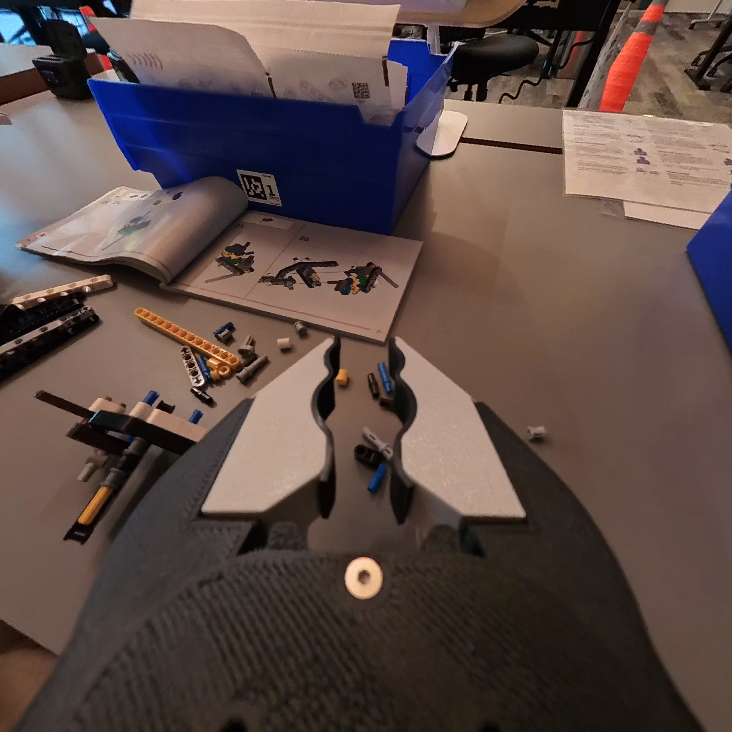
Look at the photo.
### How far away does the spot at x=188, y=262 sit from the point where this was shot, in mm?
~264 mm

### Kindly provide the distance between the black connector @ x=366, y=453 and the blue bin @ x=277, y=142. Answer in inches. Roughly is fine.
~10 in

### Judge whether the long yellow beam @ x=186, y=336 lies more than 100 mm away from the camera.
yes

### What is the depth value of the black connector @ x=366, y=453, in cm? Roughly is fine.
~17 cm

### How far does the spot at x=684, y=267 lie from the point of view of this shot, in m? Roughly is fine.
~0.26 m

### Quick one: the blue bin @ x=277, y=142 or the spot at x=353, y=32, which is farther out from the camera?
the blue bin @ x=277, y=142

